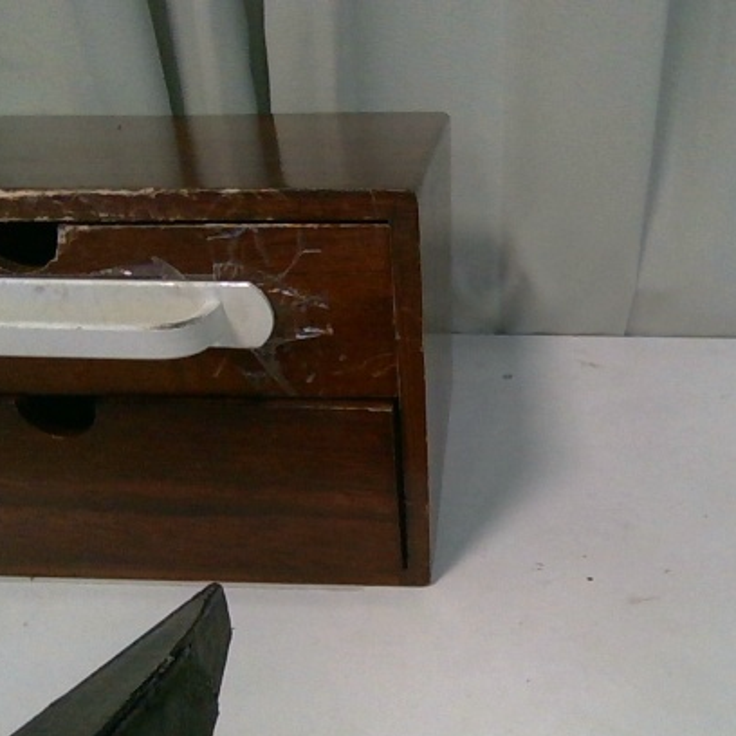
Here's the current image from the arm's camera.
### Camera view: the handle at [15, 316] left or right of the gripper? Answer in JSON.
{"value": "left"}

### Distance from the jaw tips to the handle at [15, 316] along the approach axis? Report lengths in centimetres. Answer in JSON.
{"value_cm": 21.3}

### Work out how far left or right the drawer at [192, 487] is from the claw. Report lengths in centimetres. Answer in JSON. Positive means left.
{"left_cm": 14.0}

